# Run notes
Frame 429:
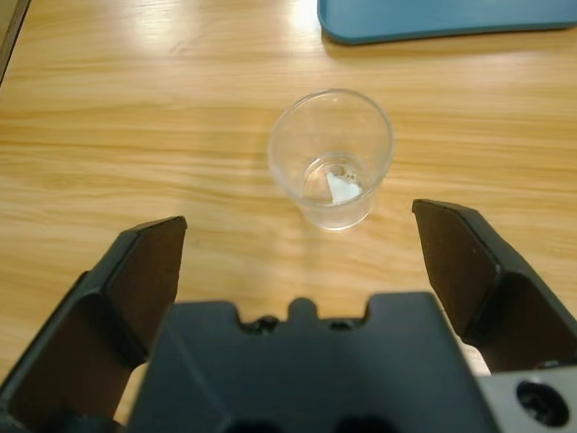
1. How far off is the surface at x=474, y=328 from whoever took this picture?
81 millimetres.
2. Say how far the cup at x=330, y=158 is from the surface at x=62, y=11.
396 millimetres.
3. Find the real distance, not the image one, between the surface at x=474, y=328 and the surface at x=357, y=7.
303 millimetres.
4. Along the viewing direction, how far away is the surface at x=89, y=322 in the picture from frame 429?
72 millimetres.
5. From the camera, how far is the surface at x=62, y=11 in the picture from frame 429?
381 millimetres.
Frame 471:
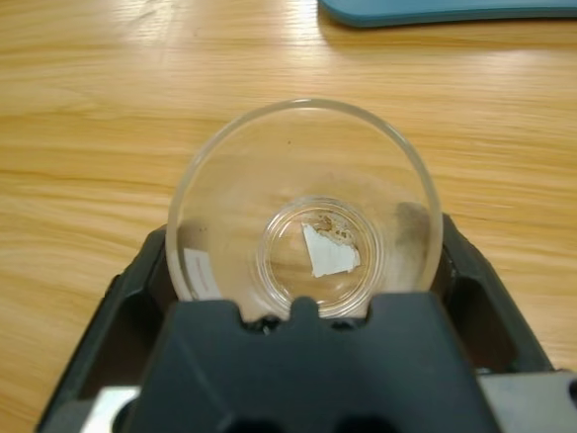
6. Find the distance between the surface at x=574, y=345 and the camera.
123 millimetres.
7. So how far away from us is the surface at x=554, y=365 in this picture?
123 millimetres.
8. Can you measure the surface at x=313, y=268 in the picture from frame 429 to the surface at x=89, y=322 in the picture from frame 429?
183 millimetres.
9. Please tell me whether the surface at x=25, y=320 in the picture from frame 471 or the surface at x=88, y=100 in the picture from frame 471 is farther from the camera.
The surface at x=88, y=100 in the picture from frame 471.
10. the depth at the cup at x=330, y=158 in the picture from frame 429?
258 millimetres.
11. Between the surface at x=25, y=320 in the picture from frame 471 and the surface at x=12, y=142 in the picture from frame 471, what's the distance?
131 millimetres.
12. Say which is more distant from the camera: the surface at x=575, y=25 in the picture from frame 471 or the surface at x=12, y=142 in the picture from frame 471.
The surface at x=12, y=142 in the picture from frame 471.
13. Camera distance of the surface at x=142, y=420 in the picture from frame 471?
41 millimetres.
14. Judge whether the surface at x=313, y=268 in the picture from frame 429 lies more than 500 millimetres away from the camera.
Nope.
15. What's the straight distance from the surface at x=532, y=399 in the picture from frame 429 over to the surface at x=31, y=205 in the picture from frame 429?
424 millimetres.
